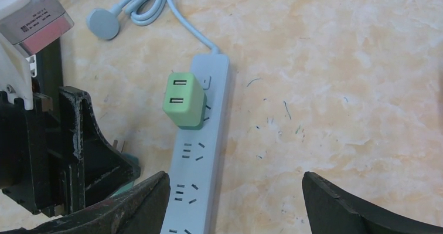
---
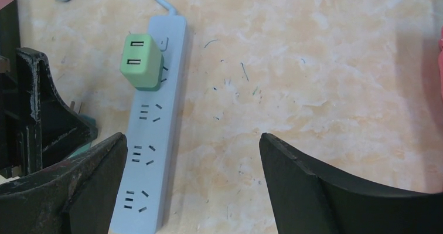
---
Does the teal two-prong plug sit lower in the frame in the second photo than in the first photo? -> no
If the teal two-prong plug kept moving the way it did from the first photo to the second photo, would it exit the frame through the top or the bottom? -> the top
